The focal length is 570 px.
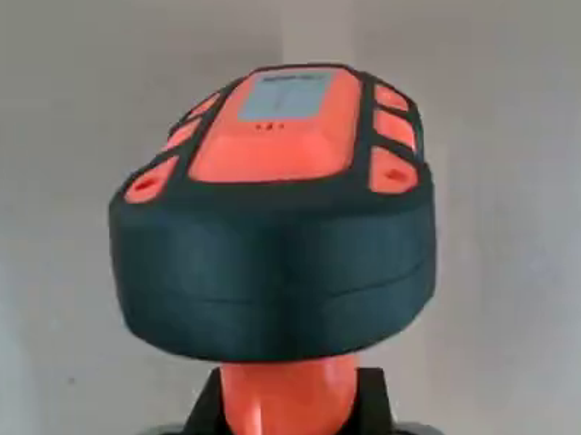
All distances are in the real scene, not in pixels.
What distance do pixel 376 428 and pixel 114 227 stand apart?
0.07 m

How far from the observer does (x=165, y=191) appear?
112 mm

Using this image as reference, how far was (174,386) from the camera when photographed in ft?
0.91

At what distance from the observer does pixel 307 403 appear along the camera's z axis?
121mm

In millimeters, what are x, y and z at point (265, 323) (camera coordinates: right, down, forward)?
(-4, 19, 104)

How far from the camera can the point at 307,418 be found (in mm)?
121

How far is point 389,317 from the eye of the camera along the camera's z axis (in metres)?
0.11

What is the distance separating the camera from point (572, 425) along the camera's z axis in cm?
26.2

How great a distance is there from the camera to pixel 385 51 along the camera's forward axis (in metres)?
0.23

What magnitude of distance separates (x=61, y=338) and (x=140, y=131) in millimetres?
107

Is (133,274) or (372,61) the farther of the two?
(372,61)

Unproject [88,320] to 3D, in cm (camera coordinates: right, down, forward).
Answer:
(-9.4, 4.8, 27.4)

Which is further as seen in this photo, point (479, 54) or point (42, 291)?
point (42, 291)

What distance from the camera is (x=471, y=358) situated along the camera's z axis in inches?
10.21

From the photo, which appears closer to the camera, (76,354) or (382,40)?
(382,40)

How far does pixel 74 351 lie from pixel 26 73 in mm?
130

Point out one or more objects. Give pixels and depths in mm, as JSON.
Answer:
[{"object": "barcode scanner", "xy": [275, 221], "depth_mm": 101}]

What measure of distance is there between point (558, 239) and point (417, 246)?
6.56 inches
